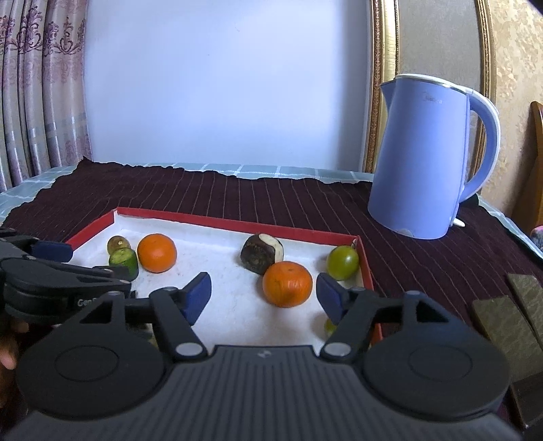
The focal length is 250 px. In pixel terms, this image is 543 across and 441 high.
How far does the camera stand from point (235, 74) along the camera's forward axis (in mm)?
733

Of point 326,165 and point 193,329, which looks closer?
point 193,329

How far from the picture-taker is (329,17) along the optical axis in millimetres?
583

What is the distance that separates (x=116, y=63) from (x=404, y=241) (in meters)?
1.158

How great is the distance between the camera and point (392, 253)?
0.287m

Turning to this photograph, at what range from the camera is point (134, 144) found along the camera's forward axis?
934 mm

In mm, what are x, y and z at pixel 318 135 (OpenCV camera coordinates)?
(175, -255, 764)

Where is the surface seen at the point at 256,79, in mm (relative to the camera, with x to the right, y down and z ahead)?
(-23, -436, 728)

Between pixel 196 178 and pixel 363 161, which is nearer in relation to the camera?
pixel 196 178

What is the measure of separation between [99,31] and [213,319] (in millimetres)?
1270

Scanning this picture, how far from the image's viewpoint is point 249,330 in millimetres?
189

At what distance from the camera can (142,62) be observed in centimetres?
77.0

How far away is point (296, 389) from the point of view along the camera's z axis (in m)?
0.044

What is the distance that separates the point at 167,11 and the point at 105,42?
0.351 metres

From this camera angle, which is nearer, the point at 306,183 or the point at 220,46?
the point at 306,183

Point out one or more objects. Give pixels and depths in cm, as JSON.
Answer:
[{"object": "green grape", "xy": [341, 262], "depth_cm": 23.2}, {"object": "dark brown fruit", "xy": [261, 252], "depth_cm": 23.7}, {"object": "blue electric kettle", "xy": [430, 155], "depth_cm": 28.4}, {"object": "green cut fruit", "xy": [123, 259], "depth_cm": 22.2}, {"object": "red-rimmed white tray", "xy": [216, 222], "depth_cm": 28.6}, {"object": "orange", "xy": [156, 252], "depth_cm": 23.7}]

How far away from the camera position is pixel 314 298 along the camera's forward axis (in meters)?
0.221

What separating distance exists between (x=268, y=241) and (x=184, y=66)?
2.638ft
